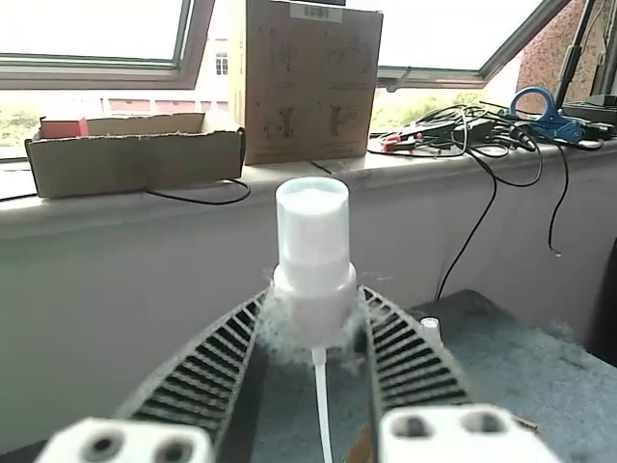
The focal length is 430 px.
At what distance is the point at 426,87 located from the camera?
0.97 m

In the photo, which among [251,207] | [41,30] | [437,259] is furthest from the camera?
[437,259]

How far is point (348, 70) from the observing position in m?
0.49

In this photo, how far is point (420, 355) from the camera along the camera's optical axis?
3.91 inches

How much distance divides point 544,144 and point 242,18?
0.56 meters

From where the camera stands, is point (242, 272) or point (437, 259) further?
point (437, 259)

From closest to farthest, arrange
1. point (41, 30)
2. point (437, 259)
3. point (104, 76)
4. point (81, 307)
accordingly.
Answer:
point (81, 307), point (41, 30), point (104, 76), point (437, 259)

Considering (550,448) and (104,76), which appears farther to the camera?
(104,76)

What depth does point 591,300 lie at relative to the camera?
1091mm

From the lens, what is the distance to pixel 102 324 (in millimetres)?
473

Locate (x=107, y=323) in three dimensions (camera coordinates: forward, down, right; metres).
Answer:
(0.475, 0.101, -0.219)

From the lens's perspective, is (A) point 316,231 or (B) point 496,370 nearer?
(A) point 316,231

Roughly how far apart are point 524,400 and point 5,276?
597mm

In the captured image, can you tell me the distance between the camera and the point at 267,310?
120mm

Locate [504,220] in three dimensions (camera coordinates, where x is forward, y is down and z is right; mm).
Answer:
(785, -18, 352)

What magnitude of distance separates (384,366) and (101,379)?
48.5 cm

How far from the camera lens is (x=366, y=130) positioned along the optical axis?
0.55 m

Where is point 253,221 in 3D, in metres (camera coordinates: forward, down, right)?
(0.531, -0.011, -0.068)

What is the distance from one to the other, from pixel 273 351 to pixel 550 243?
92.8 cm

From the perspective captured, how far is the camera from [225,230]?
515 mm

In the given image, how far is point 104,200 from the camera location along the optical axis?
0.41 metres

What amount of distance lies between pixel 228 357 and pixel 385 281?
604mm

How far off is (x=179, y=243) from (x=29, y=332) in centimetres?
16.8
